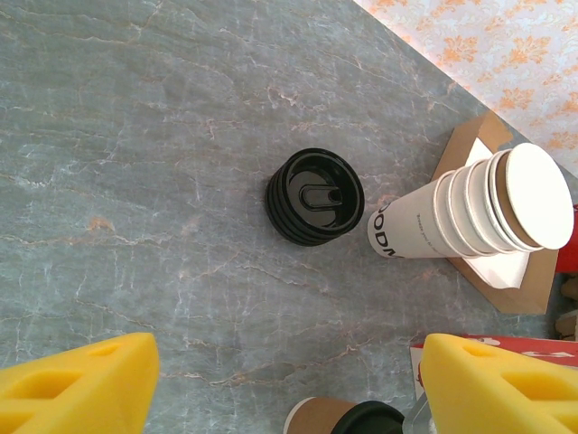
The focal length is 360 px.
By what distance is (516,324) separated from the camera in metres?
0.520

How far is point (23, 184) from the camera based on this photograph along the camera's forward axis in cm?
27.4

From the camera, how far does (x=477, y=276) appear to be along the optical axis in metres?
0.471

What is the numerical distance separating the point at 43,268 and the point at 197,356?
5.54 inches

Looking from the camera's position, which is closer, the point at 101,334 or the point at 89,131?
the point at 101,334

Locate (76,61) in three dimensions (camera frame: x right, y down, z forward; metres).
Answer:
(-0.185, -0.139, 0.312)

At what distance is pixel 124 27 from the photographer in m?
0.339

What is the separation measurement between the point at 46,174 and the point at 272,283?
8.55 inches

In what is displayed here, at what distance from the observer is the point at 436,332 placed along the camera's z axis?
1.450 feet

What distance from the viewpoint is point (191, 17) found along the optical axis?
1.234 feet

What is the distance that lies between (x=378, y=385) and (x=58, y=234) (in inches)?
13.60

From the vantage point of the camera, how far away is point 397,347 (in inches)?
16.08

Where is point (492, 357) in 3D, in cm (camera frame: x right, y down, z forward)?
(4.4, 3.0, 7.5)

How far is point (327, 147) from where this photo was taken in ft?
1.393

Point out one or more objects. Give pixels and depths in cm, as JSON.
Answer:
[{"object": "takeout coffee", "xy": [348, 418], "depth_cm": 25.8}]

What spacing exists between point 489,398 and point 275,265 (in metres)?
0.298

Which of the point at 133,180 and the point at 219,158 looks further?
the point at 219,158

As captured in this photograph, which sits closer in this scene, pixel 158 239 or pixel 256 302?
pixel 158 239
